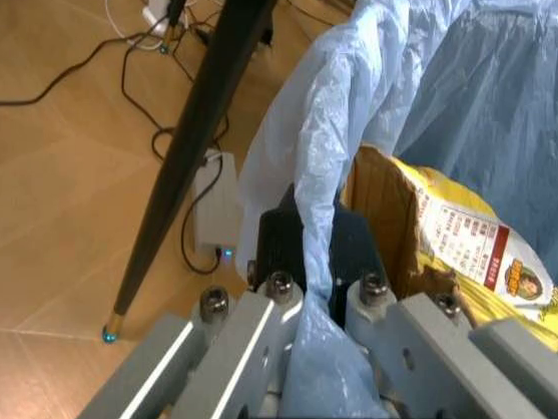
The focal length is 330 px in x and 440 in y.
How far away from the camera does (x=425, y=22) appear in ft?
0.48

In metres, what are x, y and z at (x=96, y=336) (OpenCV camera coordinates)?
(-0.396, 0.206, 0.702)

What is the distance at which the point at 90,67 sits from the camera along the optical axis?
3.176ft

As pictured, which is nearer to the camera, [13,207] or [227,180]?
[13,207]

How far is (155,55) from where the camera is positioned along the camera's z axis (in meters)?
1.12

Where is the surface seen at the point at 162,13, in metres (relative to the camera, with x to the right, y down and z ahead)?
(-0.414, -0.523, 1.141)

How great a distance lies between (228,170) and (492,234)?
2.986 feet

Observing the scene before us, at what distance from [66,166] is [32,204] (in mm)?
108

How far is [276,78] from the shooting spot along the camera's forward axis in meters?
1.42

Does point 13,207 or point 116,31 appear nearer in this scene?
point 13,207

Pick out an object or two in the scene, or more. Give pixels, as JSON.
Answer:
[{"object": "yellow wrapper", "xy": [479, 256]}]

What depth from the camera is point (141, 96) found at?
1.02m

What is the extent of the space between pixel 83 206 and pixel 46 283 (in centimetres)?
16.1

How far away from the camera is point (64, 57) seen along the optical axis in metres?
0.94

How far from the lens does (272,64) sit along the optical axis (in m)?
1.45

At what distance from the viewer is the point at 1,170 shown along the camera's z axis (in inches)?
29.18

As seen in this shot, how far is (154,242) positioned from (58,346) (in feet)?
1.07

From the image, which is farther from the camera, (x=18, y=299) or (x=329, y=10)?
(x=329, y=10)
